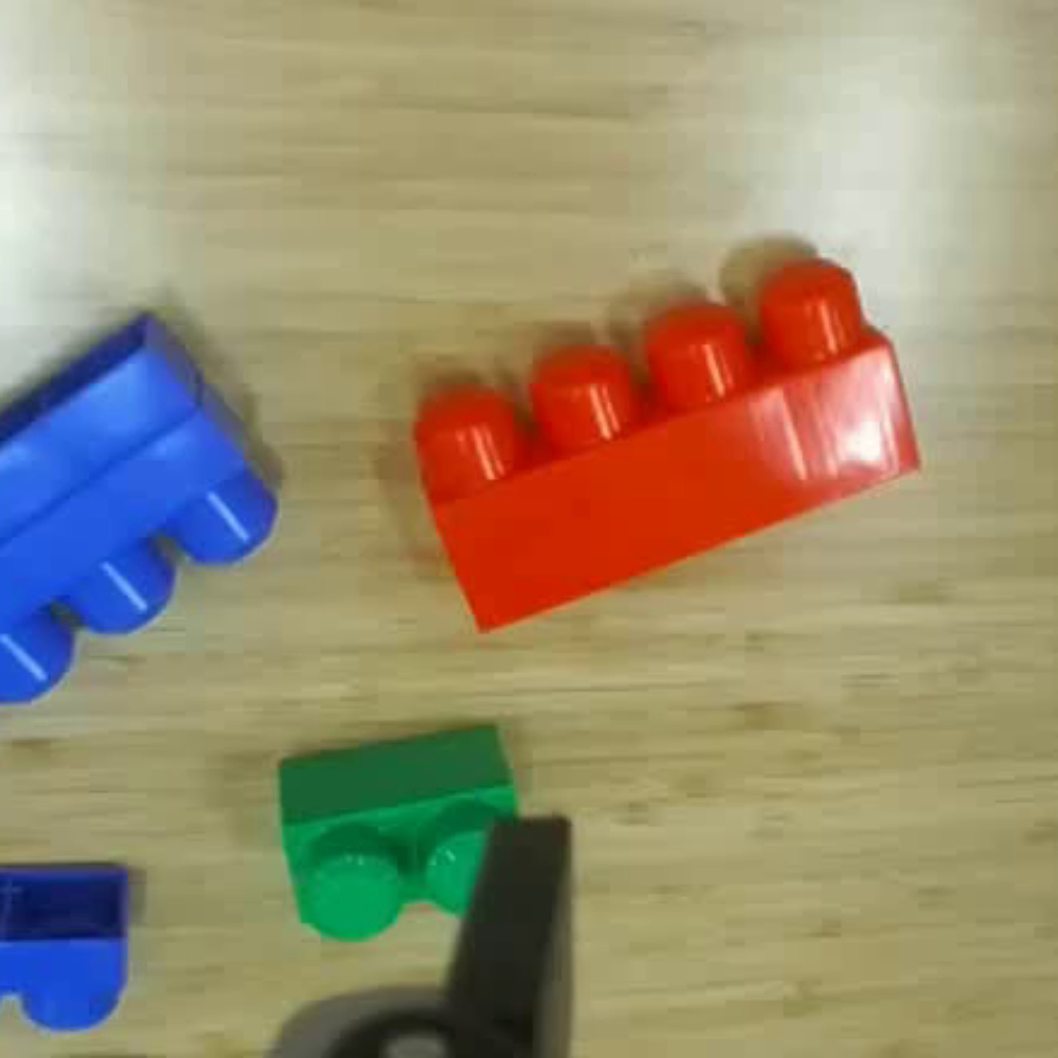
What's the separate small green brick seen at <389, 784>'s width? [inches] 2.4 in or so.
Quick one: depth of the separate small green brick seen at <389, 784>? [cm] The camera is 47.9 cm from the separate small green brick seen at <389, 784>.
